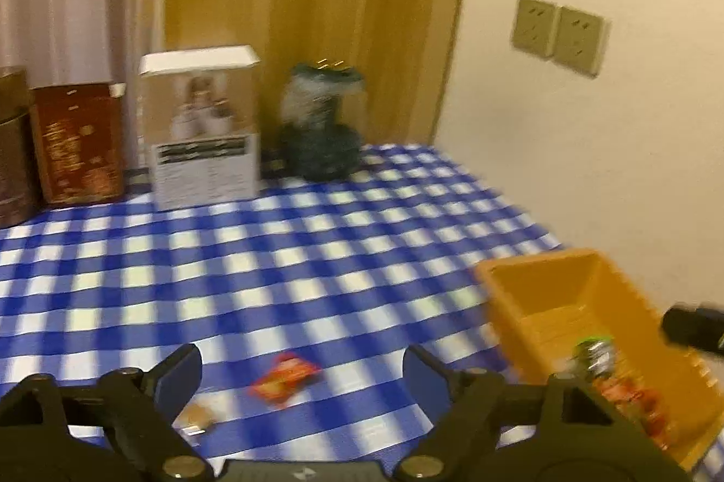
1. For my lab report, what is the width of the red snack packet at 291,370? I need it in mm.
27 millimeters.
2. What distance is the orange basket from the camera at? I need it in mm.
390 millimeters.
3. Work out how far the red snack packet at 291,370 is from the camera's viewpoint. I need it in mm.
301 millimeters.
